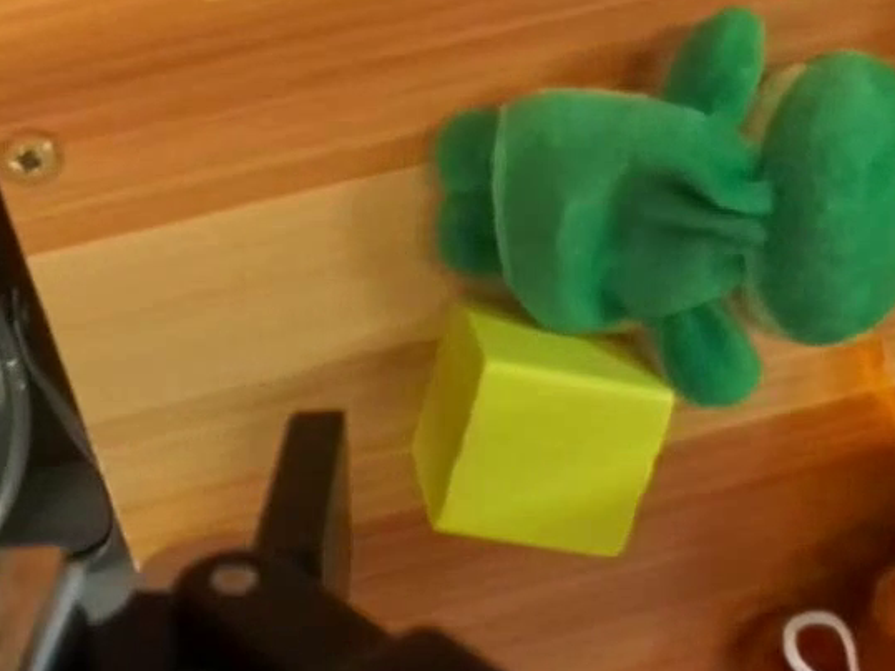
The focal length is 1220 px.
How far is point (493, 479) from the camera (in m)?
0.18
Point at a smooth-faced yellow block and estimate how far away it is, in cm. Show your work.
Location: (547, 406)
Edges: (424, 409), (651, 471)
Size in the image = √((651 - 424)² + (471 - 409)²) = 235 px
True size ≈ 3.7 cm
Depth = focal length · true size / size in the image = 1220 · 3.7 / 235 = 19.2 cm
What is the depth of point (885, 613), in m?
0.21
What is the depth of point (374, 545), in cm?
21.2
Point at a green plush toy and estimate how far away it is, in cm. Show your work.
Location: (643, 206)
Edges: (646, 97), (756, 379)
Size in the image = √((756 - 646)² + (379 - 97)²) = 303 px
True size ≈ 4.6 cm
Depth = focal length · true size / size in the image = 1220 · 4.6 / 303 = 18.5 cm
